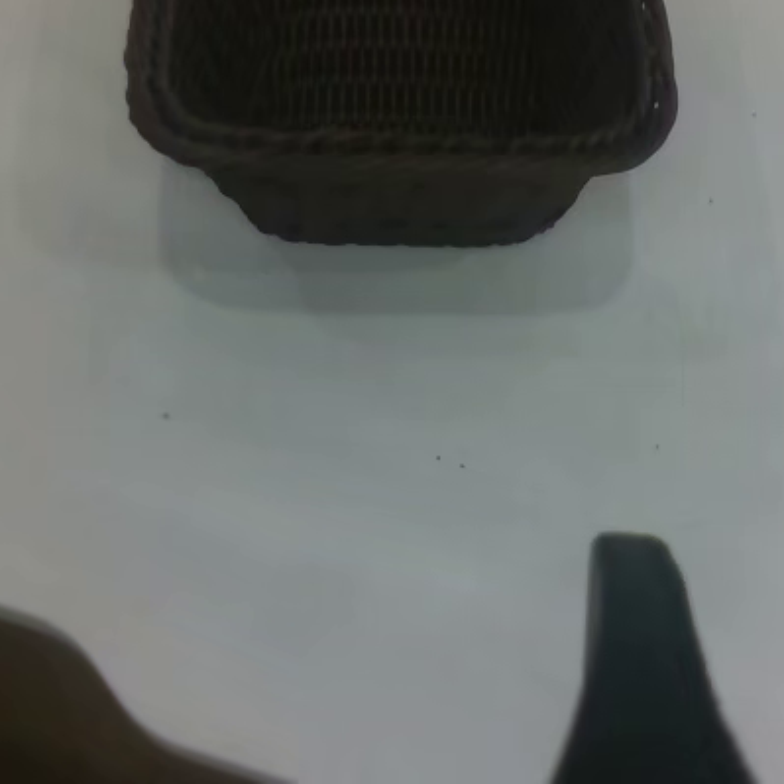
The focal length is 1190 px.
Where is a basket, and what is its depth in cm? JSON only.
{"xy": [407, 38], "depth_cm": 56.4}
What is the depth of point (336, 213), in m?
0.464
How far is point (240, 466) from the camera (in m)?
0.454
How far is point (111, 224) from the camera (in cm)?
50.4
